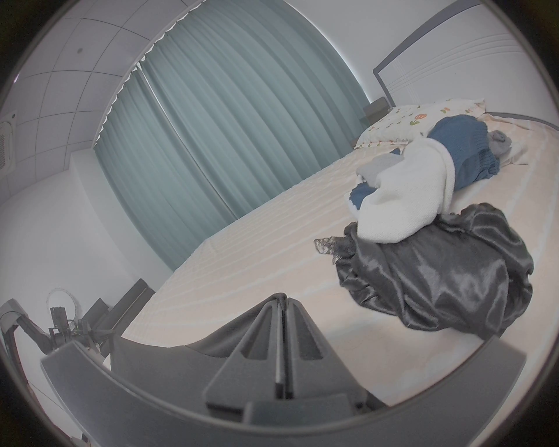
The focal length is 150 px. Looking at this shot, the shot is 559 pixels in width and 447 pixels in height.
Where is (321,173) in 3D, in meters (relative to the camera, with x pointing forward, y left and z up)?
(0.870, -0.258, 0.301)

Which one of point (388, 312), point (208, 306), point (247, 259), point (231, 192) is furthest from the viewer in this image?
point (231, 192)

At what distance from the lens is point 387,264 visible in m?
0.13

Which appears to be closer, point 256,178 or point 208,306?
point 208,306

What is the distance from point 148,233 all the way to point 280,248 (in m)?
2.35

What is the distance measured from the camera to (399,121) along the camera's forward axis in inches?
18.99

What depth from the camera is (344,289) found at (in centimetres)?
18.7

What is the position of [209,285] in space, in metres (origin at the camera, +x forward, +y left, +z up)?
(0.451, 0.231, -0.203)

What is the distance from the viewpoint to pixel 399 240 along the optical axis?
0.474 ft

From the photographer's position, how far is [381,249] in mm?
148

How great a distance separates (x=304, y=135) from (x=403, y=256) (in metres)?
1.37

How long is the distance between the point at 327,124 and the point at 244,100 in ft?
2.56

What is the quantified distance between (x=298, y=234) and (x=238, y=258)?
235mm

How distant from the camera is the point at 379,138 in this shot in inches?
25.13

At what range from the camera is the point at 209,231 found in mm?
1668

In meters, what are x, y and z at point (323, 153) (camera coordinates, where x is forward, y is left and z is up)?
(1.273, -0.399, 0.637)

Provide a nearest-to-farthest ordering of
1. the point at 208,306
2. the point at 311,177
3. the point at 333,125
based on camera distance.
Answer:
the point at 208,306
the point at 311,177
the point at 333,125

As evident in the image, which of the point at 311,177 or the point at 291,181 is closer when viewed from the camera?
the point at 311,177

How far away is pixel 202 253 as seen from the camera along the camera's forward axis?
3.152 feet

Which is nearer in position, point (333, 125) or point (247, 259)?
point (247, 259)

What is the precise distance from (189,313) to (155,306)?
49.0cm

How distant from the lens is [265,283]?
0.30m

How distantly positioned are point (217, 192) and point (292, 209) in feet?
3.75
